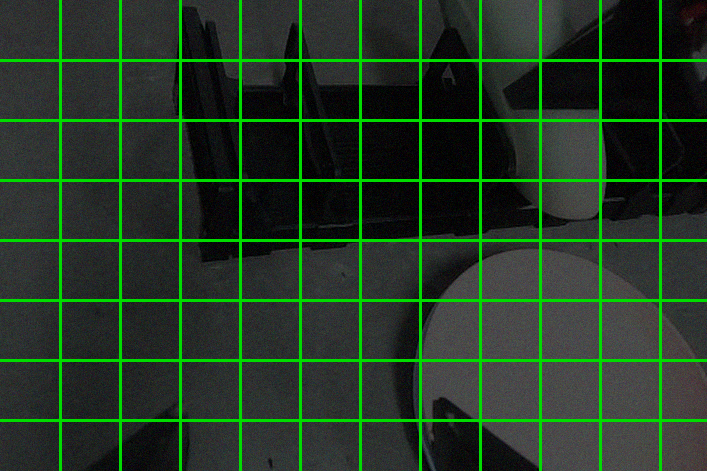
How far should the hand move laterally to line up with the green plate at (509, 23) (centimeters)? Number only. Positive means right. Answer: 8.8
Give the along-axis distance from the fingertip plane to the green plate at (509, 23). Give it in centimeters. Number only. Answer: 19.5
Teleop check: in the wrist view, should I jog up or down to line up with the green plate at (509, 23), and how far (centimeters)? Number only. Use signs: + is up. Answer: 8.0
